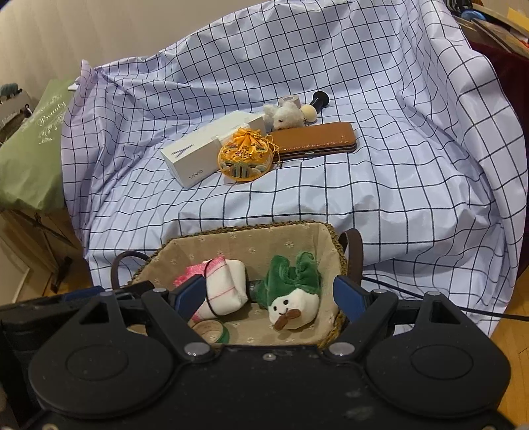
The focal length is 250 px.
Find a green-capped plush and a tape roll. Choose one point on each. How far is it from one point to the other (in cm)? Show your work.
Green-capped plush: pixel (293, 297), depth ≈ 24.1 cm
Tape roll: pixel (209, 330), depth ≈ 26.5 cm
Gap across the image ≈ 10.8 cm
Depth gap = 26.5 − 24.1 = 2.4 cm
Straight-line distance = √(gap across the image² + depth gap²) = √(10.8² + 2.4²) = 11.1 cm
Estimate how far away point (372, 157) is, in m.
0.33
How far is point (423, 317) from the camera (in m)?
0.07
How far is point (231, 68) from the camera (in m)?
0.53
